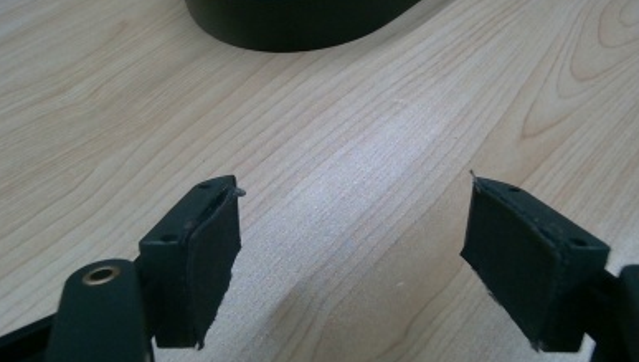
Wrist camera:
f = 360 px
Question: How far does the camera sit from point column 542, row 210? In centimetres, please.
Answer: 8

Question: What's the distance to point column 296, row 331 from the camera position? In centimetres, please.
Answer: 12

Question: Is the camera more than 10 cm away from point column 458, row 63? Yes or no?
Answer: yes

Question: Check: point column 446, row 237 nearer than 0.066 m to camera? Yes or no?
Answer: no

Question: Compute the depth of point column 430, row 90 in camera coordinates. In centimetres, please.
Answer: 17

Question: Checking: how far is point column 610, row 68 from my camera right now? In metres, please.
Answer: 0.17

